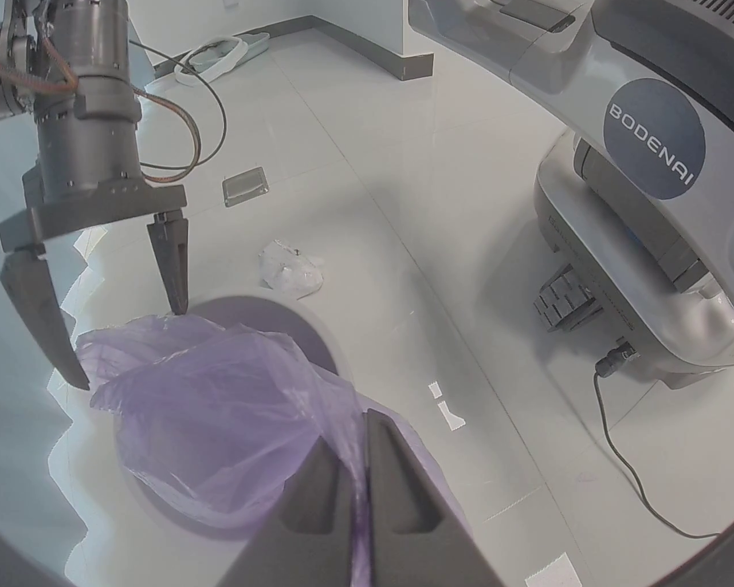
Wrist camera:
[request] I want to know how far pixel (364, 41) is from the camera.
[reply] Around 102.0 cm.
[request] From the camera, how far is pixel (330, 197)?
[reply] Around 64.7 cm.
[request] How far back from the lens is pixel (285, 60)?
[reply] Around 112.5 cm.
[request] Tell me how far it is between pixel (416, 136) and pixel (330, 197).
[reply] Around 32.3 cm.
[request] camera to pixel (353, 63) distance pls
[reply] Around 104.4 cm.
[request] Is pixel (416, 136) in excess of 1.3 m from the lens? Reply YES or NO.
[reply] NO.
